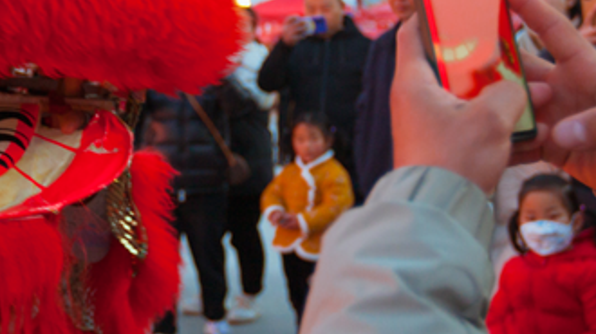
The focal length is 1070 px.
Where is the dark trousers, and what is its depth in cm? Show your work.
Position in the image: (203, 251)
Edges: (204, 194), (206, 318)
Size in the image = sqrt((206 - 204)^2 + (318 - 194)^2) = 124 px
Actual size ≈ 52.3 cm
Distance = focal length * actual size / size in the image = 1070 * 52.3 / 124 = 451.3 cm
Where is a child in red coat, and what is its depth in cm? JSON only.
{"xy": [558, 318], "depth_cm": 289.2}
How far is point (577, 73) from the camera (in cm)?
135.4
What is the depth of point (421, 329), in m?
0.95
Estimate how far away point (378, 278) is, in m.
0.97
